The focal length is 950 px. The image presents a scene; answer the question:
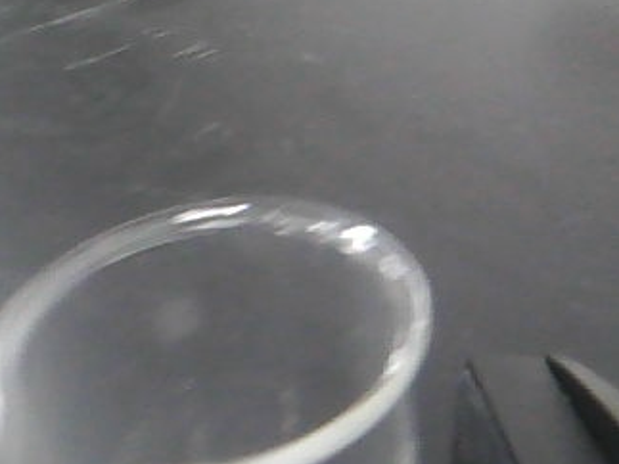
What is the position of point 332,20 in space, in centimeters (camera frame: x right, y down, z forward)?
(1.0, -9.7, 43.0)

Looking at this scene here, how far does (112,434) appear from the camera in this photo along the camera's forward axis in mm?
197

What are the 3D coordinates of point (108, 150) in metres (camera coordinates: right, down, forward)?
(-0.073, -0.029, 0.336)

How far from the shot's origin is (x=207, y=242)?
22.7 cm

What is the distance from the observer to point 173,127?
0.35 meters

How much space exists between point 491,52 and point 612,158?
9.2cm

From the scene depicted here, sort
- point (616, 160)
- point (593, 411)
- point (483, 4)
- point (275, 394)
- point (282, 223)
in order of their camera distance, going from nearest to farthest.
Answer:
point (593, 411), point (275, 394), point (282, 223), point (616, 160), point (483, 4)

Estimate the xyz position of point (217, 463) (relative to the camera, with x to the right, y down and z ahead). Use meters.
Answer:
(-0.018, 0.044, 0.182)

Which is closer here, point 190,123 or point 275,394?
point 275,394

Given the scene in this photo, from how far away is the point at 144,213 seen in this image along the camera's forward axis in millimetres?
292

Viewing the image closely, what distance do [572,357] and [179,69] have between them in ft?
0.76

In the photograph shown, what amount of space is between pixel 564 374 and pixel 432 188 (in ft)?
0.62

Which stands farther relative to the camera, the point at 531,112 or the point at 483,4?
the point at 483,4

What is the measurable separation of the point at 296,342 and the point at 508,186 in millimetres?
113

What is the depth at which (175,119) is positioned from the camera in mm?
354

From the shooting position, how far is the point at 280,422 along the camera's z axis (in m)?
0.19

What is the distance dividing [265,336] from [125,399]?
0.03 metres

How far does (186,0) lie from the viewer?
1.567ft

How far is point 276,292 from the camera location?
0.695 feet

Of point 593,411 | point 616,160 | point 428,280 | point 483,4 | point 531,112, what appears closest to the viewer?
point 593,411

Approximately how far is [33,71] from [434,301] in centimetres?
24.4

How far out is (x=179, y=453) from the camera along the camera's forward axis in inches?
7.39

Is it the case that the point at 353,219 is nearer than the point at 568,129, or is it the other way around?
the point at 353,219
